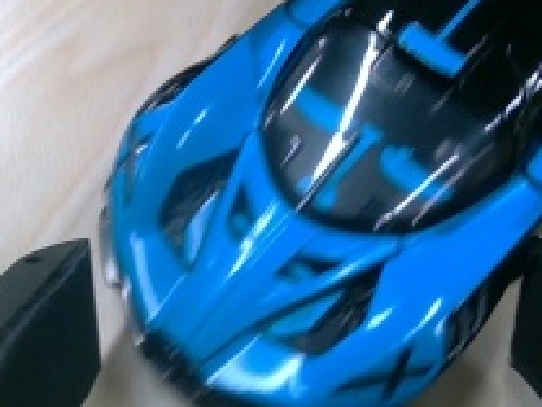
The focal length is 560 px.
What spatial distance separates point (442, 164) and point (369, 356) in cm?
3.1

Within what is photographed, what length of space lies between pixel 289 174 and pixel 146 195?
0.071ft

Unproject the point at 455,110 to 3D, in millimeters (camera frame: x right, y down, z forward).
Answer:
(28, -14, 88)

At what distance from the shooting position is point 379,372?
0.250ft

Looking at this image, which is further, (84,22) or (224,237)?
(84,22)

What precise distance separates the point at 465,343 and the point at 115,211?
0.056m

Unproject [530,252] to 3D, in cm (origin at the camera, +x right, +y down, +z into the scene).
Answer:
(3.9, 0.8, 8.7)

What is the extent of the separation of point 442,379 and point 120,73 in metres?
0.110

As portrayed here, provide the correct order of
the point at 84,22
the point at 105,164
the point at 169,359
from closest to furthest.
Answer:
the point at 169,359 → the point at 105,164 → the point at 84,22

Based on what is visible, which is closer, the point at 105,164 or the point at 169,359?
the point at 169,359

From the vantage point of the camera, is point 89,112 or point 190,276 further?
point 89,112

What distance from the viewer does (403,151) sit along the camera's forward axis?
8.6 centimetres

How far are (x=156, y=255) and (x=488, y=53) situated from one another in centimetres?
6.0

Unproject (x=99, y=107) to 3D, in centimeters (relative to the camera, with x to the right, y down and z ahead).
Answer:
(-4.4, -2.5, 14.6)

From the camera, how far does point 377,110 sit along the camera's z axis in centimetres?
8.8

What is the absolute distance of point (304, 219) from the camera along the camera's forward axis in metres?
0.082

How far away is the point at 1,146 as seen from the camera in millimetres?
138

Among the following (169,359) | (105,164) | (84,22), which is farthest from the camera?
(84,22)

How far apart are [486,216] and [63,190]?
3.69 inches

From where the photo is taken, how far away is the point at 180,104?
0.293ft

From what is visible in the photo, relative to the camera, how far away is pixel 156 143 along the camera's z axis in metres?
0.087

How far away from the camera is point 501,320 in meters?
0.116

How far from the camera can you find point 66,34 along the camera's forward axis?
0.523 ft
